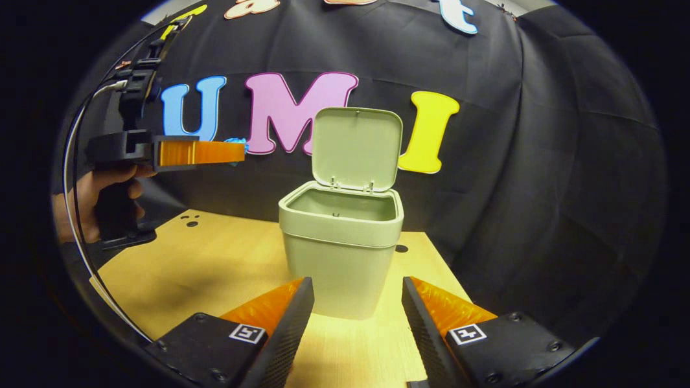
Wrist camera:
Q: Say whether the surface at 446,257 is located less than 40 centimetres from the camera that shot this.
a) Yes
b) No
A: b)
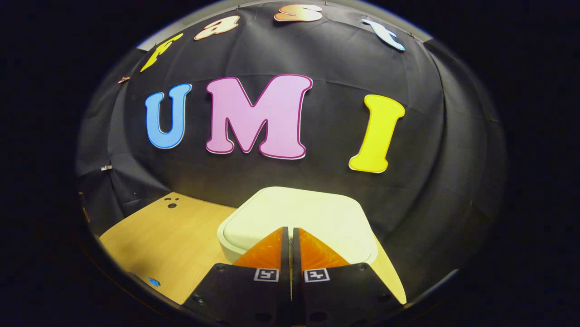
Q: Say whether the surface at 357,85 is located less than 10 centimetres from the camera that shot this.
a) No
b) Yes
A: a)
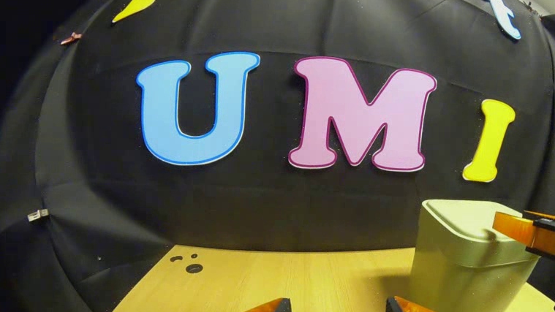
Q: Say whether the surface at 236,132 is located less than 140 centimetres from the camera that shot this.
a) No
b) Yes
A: b)
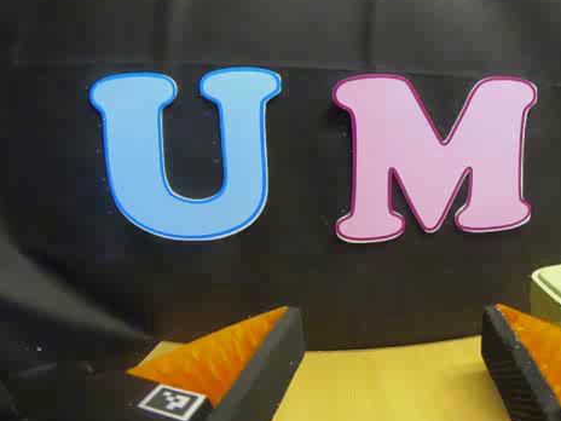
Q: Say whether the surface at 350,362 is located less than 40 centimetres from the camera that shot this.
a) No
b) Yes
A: a)
